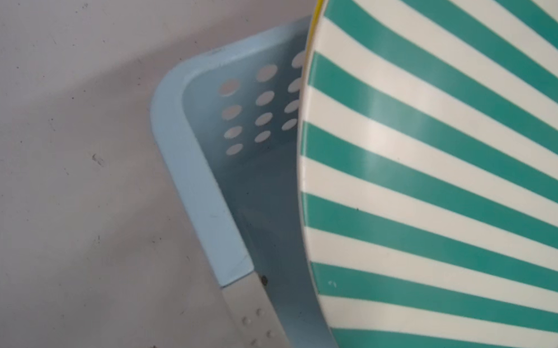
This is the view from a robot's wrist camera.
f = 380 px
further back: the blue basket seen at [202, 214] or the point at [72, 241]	the point at [72, 241]
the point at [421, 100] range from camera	0.129 m
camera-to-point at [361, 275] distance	0.127 m
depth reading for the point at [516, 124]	0.146 m
